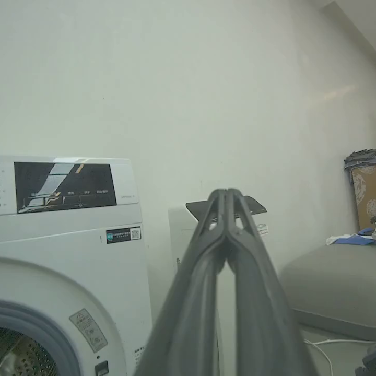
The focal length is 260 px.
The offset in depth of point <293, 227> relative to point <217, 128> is 0.8 ft.
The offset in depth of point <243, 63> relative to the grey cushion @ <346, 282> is 1.1 ft.
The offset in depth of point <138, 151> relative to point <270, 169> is -1.4 ft.
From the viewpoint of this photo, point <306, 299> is 4.0 ft away.
